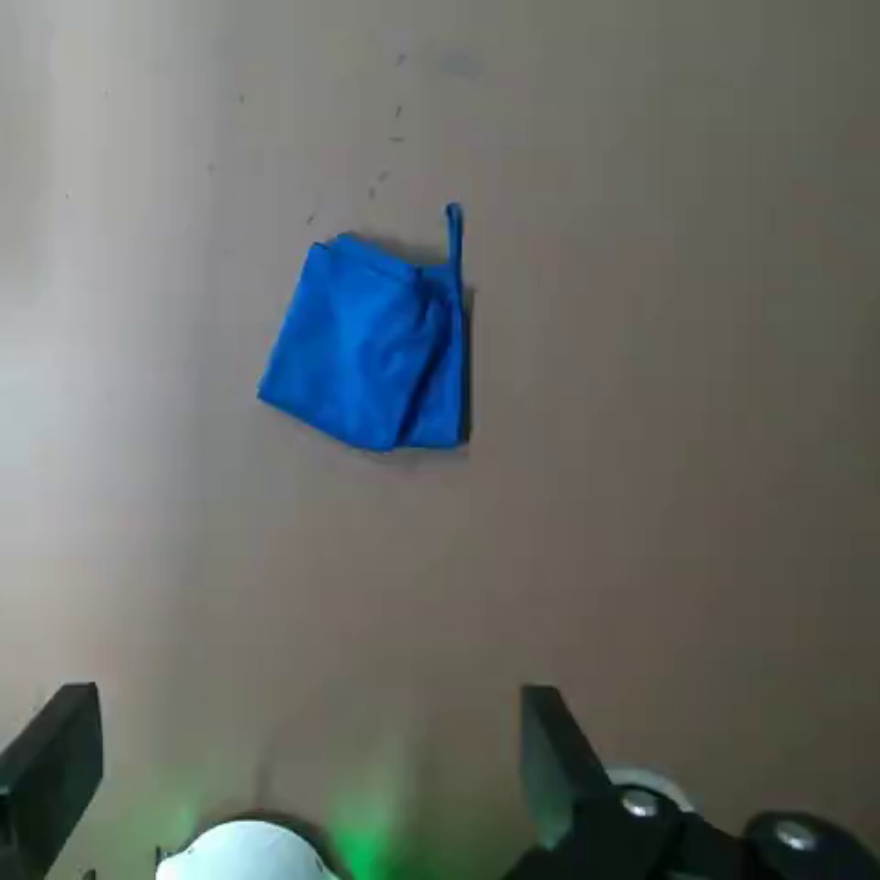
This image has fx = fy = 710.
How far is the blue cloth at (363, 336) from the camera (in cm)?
54.8
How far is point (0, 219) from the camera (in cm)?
55.9
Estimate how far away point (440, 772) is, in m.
0.659
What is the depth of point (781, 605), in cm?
60.8
